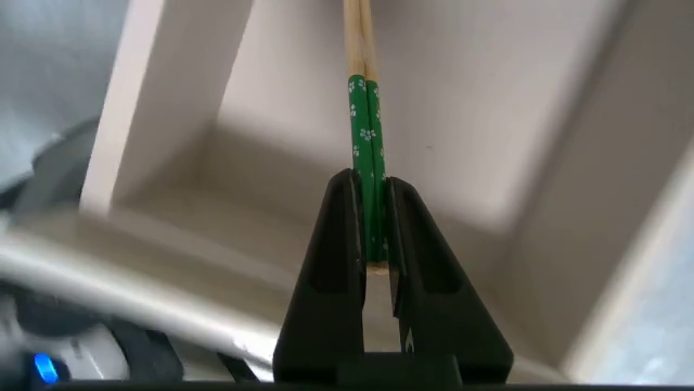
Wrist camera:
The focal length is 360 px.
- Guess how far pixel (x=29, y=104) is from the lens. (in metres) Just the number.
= 0.726
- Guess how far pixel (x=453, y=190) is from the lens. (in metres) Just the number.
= 0.360
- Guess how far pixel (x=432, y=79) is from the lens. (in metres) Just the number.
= 0.341
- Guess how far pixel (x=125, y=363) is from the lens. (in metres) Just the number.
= 0.328
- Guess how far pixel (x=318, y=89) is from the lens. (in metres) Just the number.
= 0.342
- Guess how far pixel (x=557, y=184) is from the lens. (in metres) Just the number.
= 0.327
